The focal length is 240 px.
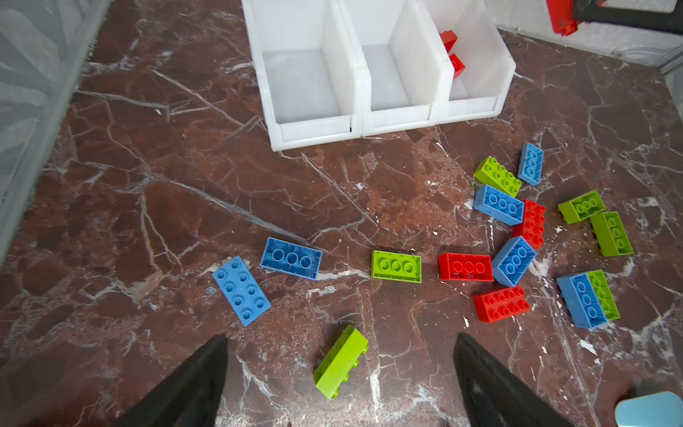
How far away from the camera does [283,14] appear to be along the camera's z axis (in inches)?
12.73

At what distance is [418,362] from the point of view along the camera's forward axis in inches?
11.41

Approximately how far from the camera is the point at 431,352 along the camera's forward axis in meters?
0.30

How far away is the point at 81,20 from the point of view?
372 mm

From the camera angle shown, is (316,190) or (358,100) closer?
(358,100)

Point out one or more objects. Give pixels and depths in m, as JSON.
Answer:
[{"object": "green brick", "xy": [342, 362], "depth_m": 0.246}, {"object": "bins", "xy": [399, 115], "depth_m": 0.331}]

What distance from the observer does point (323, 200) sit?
322 millimetres

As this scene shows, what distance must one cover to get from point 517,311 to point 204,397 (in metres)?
0.36

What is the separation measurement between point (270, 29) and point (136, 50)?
0.610 ft

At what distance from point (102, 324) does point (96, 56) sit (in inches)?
12.61

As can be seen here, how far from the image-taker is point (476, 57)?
1.291 feet

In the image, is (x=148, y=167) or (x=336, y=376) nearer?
(x=336, y=376)

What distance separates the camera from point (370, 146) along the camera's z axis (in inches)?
14.12

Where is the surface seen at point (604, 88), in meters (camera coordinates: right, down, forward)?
(0.560, -0.246, 0.506)

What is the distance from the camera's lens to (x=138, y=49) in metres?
0.33

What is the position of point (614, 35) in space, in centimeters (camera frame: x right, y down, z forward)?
(62.7, -37.8, 54.7)

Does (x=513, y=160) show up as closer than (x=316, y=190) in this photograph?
No

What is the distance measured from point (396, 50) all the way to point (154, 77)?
36.2 cm
